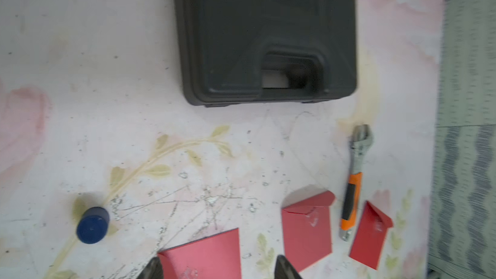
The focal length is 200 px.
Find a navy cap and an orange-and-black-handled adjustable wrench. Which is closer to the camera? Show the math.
Navy cap: at (93, 225), depth ≈ 18.1 cm
Orange-and-black-handled adjustable wrench: at (362, 138), depth ≈ 37.1 cm
Compare the depths: 18.1 < 37.1
Closer: navy cap
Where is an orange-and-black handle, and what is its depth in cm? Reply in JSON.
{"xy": [354, 186], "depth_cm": 36.6}
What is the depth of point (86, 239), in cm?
18.0
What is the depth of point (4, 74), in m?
0.170
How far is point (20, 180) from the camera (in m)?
0.178
